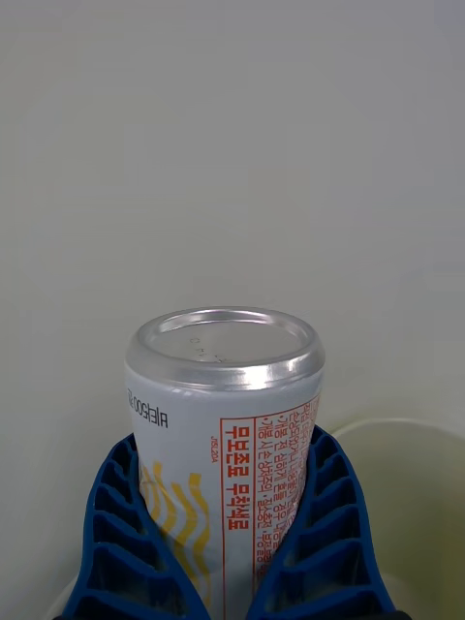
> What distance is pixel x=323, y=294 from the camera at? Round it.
Approx. 30cm
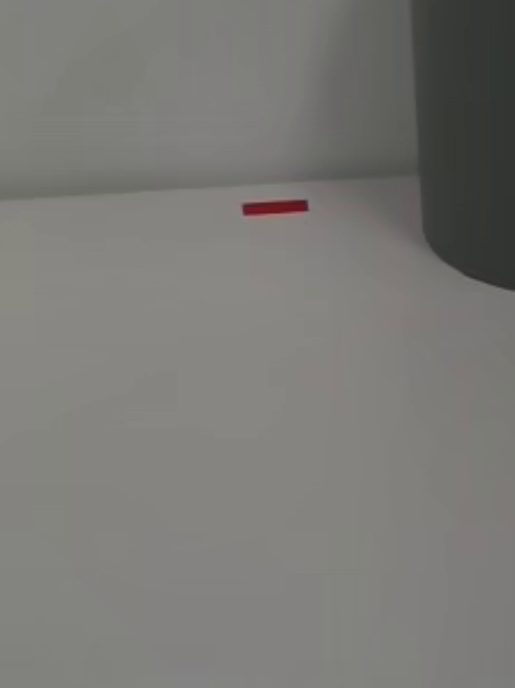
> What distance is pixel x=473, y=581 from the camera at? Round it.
Approx. 34cm
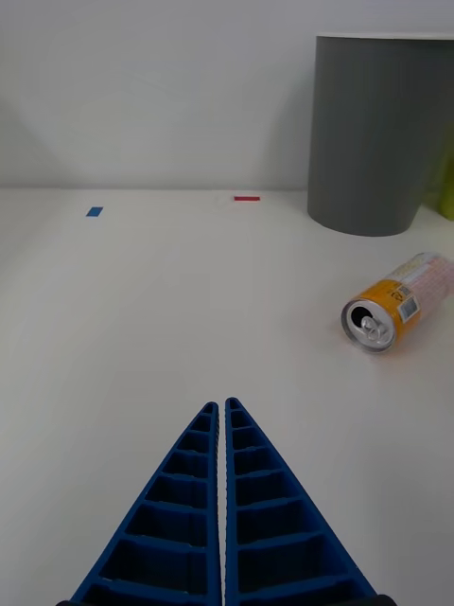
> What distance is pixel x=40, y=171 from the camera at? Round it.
Approx. 65cm
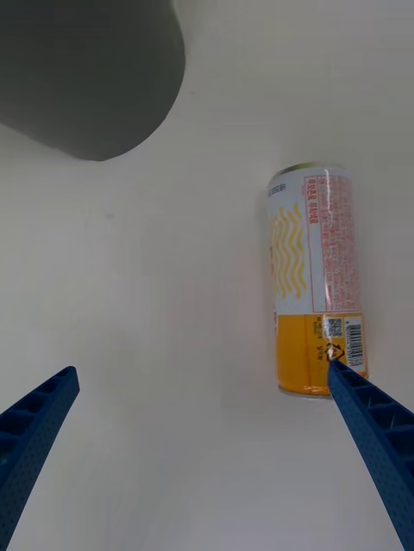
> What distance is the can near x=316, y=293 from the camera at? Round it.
Approx. 19cm
